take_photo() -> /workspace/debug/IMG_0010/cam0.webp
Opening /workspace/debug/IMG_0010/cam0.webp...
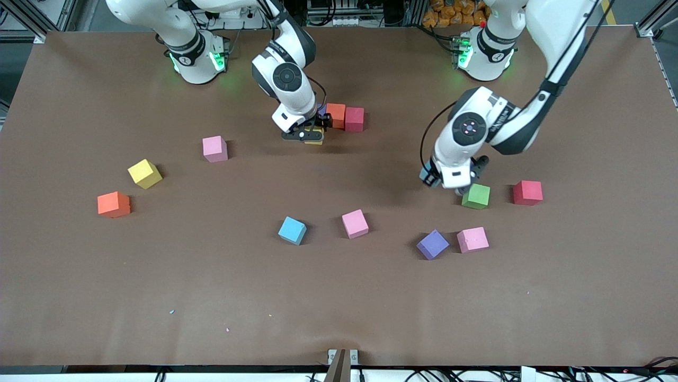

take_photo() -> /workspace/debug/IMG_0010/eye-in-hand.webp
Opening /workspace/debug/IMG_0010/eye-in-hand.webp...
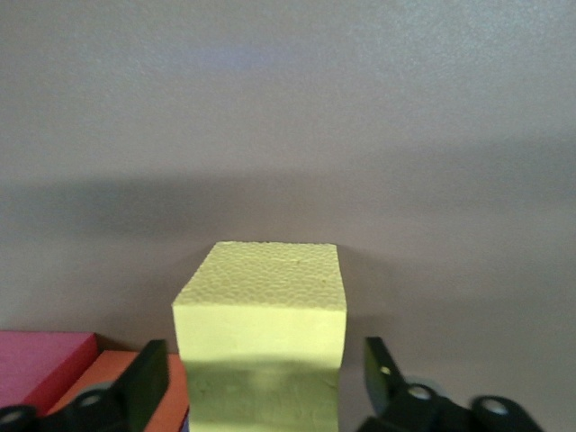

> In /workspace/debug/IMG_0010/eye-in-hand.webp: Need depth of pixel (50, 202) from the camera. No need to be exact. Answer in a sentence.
From where the picture was taken, pixel (50, 202) is about 17 centimeters away.
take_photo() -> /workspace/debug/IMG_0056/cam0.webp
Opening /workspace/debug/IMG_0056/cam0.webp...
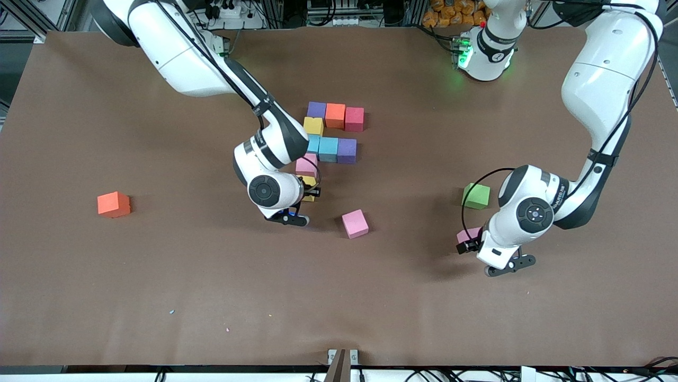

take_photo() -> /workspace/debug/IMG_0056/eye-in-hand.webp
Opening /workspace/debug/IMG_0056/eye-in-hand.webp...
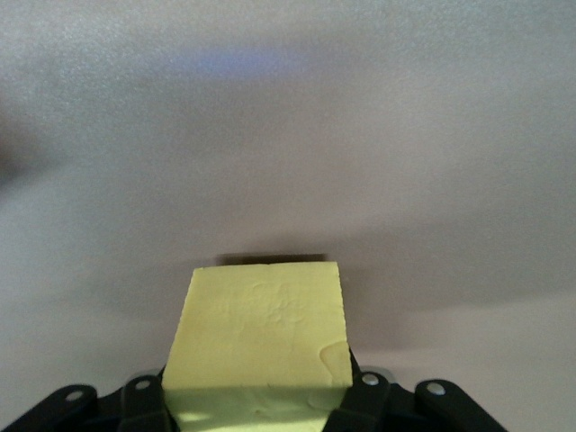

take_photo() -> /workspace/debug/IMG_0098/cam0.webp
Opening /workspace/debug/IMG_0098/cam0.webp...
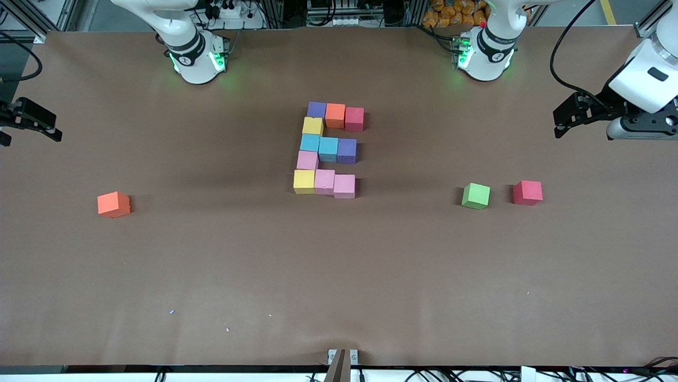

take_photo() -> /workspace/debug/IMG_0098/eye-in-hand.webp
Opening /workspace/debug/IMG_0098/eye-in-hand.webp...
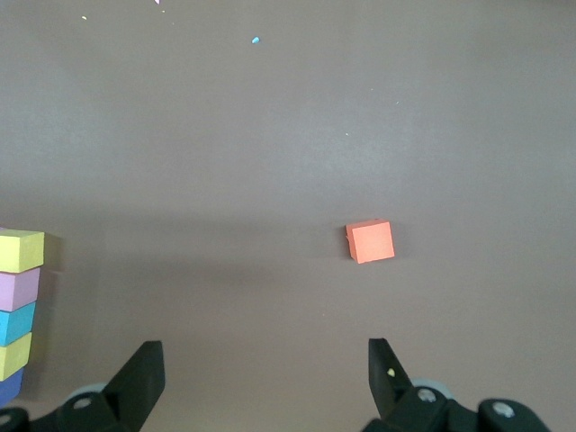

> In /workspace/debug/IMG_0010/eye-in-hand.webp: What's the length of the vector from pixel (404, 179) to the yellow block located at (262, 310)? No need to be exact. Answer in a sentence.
Going straight from pixel (404, 179) to the yellow block located at (262, 310) covers 9 centimeters.
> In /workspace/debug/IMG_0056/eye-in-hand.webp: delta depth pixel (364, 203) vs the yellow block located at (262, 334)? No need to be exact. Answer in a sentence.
Compared with the yellow block located at (262, 334), pixel (364, 203) is farther from the lens by 3 centimeters.
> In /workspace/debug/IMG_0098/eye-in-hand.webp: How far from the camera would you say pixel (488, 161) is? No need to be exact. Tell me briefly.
The distance from the camera to pixel (488, 161) is 61 centimeters.
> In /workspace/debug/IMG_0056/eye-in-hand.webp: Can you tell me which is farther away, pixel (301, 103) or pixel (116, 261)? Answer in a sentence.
From the camera's viewpoint, the farther of pixel (301, 103) and pixel (116, 261) is pixel (116, 261).
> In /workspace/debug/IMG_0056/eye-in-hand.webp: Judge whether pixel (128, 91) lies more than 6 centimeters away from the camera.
Yes.
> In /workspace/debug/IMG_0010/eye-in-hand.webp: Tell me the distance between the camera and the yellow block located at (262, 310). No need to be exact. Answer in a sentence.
The yellow block located at (262, 310) has a depth from the camera of 12 centimeters.
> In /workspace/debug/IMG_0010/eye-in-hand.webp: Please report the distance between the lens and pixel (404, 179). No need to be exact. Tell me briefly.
Pixel (404, 179) lies at roughly 16 centimeters from the camera.
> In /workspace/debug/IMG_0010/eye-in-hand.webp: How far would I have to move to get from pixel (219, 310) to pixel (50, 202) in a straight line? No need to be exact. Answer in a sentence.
Measured point to point, pixel (219, 310) and pixel (50, 202) are 12 centimeters apart.
